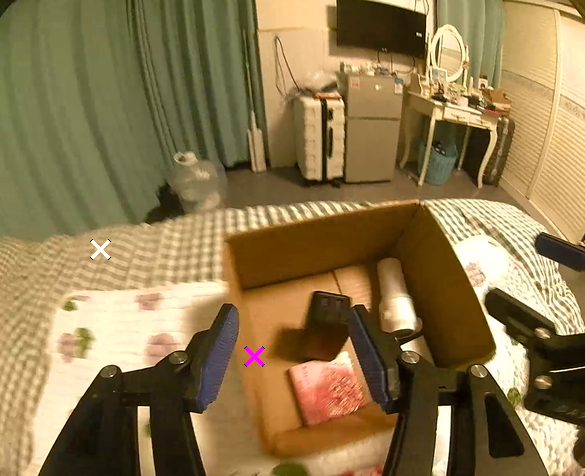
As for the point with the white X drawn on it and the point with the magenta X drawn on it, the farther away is the point with the white X drawn on it.
